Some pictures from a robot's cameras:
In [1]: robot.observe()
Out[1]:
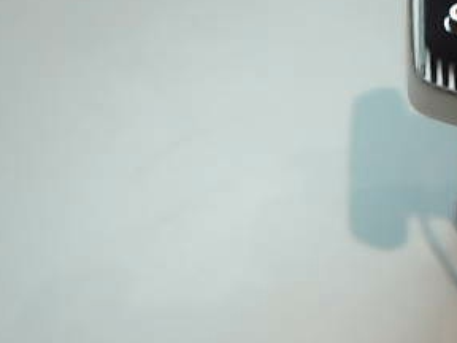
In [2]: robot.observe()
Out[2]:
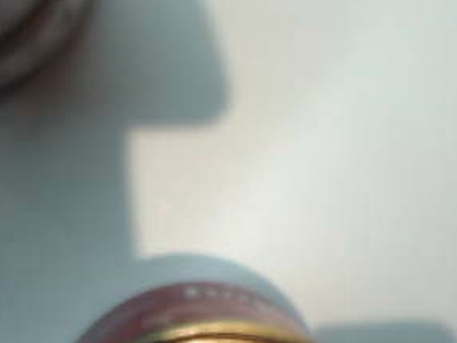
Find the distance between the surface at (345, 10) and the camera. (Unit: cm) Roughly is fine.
approx. 13 cm
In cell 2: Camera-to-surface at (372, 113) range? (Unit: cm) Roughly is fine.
approx. 14 cm
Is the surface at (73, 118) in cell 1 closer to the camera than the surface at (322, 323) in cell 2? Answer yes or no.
no
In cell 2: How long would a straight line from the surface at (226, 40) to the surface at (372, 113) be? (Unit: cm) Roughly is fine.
approx. 3 cm
